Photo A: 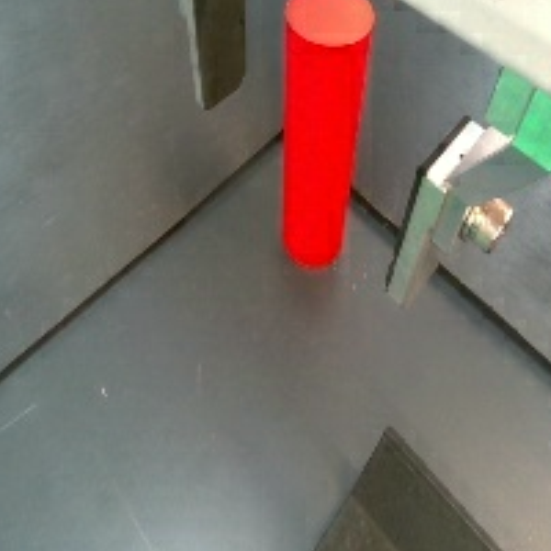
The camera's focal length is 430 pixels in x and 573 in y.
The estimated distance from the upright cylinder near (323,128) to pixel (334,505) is 7 inches.
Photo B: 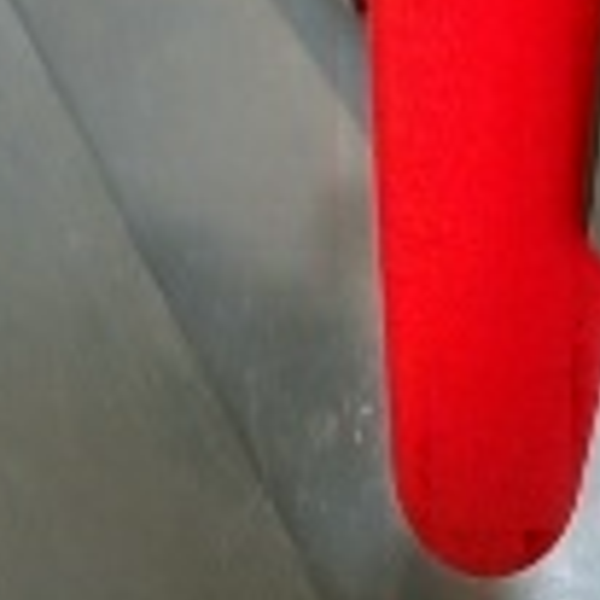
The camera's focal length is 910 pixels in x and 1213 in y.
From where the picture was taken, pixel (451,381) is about 7 inches away.
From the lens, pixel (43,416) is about 10 inches away.
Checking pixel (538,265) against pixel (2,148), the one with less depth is pixel (538,265).
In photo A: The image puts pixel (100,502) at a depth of 11 inches.
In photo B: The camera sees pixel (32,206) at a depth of 12 inches.
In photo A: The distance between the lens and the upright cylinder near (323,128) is 10 inches.
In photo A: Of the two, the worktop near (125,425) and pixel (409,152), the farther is pixel (409,152).
